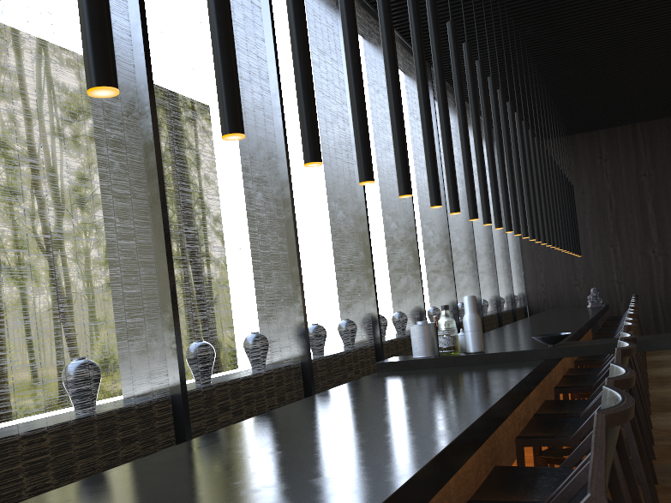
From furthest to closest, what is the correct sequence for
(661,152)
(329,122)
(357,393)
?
1. (661,152)
2. (329,122)
3. (357,393)

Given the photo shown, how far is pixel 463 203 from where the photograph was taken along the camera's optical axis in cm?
1070

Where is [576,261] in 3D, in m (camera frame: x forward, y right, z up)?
(14.43, 4.59, -0.20)

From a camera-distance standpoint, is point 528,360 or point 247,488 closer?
point 247,488

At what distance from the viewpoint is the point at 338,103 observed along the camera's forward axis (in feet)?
20.9

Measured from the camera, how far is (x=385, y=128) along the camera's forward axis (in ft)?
24.6

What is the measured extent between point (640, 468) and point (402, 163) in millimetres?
1630

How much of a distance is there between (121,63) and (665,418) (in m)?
4.65

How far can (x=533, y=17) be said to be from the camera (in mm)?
8172

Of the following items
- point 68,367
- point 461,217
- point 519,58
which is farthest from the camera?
point 461,217

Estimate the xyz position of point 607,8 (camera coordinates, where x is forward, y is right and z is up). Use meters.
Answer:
(8.09, 2.85, 2.53)

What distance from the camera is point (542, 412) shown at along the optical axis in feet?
12.4

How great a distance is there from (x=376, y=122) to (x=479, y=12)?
5.65 feet

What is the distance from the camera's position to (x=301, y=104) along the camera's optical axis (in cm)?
244

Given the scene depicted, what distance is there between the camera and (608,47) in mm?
9456

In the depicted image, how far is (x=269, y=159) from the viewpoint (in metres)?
5.13

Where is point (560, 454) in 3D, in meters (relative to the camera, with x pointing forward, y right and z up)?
(3.73, 1.12, -1.02)

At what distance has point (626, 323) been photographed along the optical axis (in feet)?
16.2

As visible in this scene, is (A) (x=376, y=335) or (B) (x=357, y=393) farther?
(A) (x=376, y=335)

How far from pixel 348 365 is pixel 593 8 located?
482 cm

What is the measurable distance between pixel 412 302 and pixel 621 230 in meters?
8.02

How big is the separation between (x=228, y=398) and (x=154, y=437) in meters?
0.70

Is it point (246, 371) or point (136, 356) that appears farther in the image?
point (246, 371)
